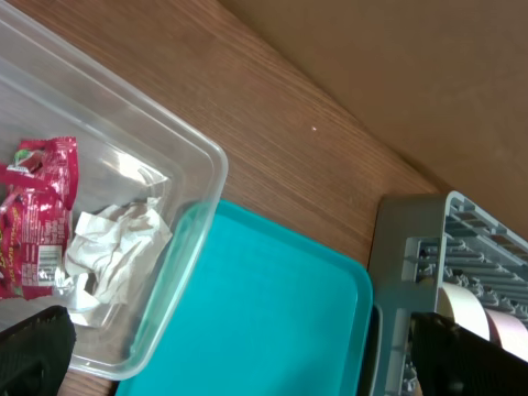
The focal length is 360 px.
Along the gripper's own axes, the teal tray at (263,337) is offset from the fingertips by 2.2 centimetres to the right, 25.1 centimetres down and 22.9 centimetres forward.
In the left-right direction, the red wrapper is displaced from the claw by 17.3 centimetres to the left.
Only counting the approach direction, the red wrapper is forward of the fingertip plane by 17.3 centimetres.
